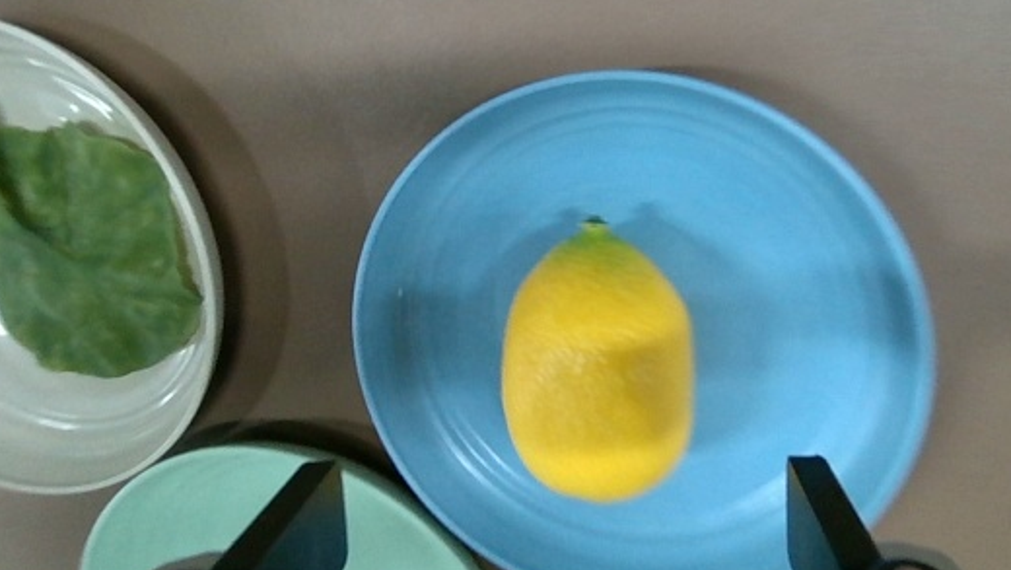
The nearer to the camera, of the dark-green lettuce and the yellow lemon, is the yellow lemon.
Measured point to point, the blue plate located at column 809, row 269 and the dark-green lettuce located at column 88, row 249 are 28.8 cm apart.
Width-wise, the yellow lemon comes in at 6.1 cm.
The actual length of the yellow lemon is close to 9.2 cm.
